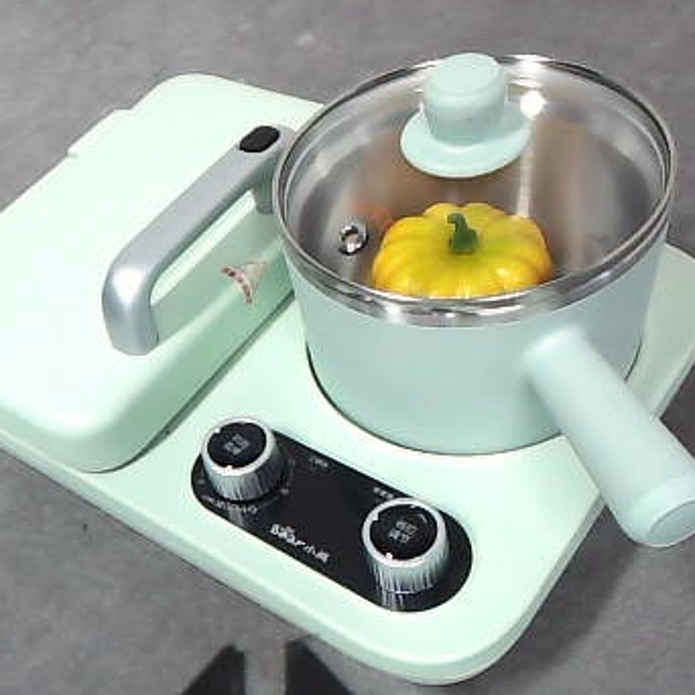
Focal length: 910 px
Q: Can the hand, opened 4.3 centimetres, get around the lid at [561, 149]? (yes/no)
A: No
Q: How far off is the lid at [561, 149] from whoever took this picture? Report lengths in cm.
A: It's roughly 37.8 centimetres from the lens.
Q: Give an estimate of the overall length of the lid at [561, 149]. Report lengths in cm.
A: Somewhere around 15.2 centimetres.
